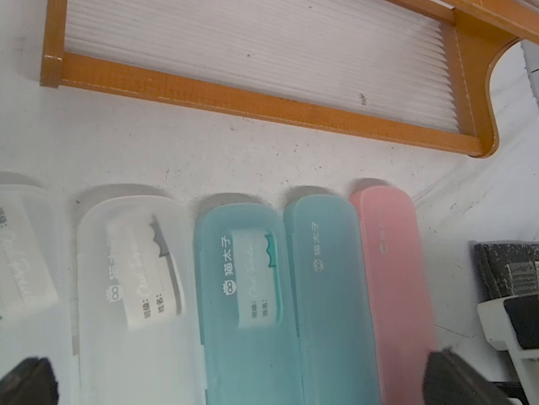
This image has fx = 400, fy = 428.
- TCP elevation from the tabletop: 18.3cm
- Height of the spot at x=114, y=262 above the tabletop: 0.0cm
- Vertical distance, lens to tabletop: 27.6cm
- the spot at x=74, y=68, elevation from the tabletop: 1.9cm
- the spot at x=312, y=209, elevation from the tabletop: 1.6cm
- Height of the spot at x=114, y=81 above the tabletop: 2.0cm
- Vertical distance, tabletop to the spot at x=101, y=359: 0.0cm
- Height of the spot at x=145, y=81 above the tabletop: 2.2cm
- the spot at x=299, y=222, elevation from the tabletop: 1.6cm
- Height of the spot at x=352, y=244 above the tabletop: 1.6cm
